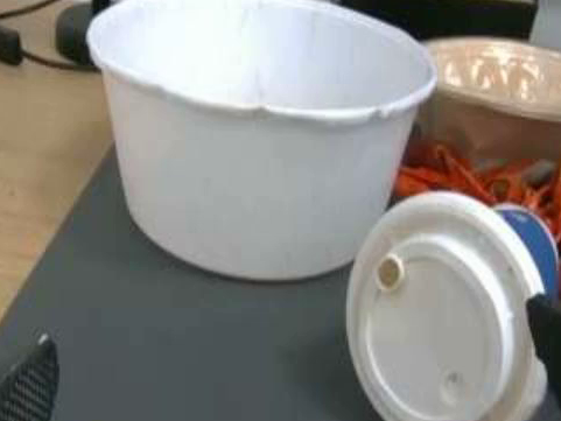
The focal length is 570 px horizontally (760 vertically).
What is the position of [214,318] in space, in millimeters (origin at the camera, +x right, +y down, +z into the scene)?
(-37, 45, 312)

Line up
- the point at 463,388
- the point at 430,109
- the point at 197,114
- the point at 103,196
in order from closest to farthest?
the point at 463,388, the point at 197,114, the point at 103,196, the point at 430,109

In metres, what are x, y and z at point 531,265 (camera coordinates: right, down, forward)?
(0.096, 0.016, 0.226)

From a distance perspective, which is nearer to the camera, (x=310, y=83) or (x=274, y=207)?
(x=274, y=207)

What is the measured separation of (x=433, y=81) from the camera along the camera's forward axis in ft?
1.147

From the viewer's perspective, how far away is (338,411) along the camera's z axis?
27.2 cm

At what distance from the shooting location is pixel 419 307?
24.1 centimetres

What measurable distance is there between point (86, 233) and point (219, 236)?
3.87 inches

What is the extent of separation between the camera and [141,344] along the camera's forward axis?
0.950 ft

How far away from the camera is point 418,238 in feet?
0.791

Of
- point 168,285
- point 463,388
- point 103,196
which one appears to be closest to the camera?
point 463,388

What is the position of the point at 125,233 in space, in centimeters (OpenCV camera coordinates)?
(-10.3, 1.2, 37.0)

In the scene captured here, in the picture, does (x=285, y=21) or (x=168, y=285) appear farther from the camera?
(x=285, y=21)

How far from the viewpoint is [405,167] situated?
0.453m

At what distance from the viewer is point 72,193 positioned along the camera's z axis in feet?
1.335

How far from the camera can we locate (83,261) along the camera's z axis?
0.339m

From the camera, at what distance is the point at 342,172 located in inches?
12.57

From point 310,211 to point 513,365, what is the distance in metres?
0.131

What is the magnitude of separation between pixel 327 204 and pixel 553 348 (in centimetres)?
21.8

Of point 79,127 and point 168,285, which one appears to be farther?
point 79,127

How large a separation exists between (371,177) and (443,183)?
0.110m

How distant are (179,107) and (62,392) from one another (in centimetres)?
12.1

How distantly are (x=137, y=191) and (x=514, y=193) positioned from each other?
0.266m
